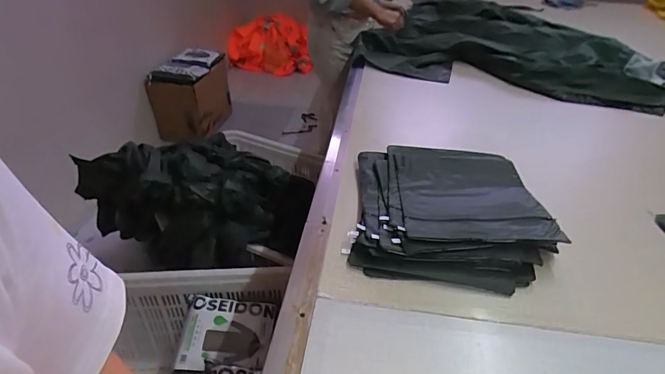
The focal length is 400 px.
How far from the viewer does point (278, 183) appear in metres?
1.425

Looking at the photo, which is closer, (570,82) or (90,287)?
(90,287)

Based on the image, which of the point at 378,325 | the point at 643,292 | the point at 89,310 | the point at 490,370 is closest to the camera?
the point at 89,310

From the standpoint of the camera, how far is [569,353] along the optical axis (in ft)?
1.803

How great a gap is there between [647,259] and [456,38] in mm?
1001

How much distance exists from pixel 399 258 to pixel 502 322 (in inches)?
6.95

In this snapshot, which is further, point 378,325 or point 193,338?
point 193,338

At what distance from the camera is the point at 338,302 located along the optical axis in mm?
610

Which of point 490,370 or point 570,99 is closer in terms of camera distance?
point 490,370

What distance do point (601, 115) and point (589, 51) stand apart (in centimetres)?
37.2

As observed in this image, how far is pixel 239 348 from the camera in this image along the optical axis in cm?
108.6

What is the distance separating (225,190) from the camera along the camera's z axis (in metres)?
1.246

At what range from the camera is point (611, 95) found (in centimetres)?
119.1

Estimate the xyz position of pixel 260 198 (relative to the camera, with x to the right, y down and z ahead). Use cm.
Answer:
(-24.8, 3.8, 136.2)

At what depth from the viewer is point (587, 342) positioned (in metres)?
0.566

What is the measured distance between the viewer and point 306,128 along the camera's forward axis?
248.5 centimetres

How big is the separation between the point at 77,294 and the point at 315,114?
2.289 m

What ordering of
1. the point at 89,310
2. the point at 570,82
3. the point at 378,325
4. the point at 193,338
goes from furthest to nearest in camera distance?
the point at 570,82
the point at 193,338
the point at 378,325
the point at 89,310

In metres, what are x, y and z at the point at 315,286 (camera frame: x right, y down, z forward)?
(-0.028, 0.159, 0.631)

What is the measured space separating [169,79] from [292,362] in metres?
2.005

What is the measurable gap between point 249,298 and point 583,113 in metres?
1.141

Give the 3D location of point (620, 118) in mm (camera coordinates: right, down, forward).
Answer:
(859, -205, 1184)

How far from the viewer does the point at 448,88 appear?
1379 mm
